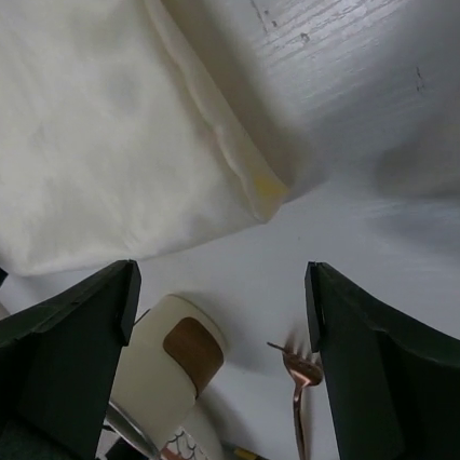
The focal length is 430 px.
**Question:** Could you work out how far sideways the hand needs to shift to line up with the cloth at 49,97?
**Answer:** left by 9.9 centimetres

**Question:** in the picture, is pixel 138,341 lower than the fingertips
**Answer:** yes

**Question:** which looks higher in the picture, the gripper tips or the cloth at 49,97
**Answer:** the cloth at 49,97

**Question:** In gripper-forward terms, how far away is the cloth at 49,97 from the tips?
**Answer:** 11.7 centimetres

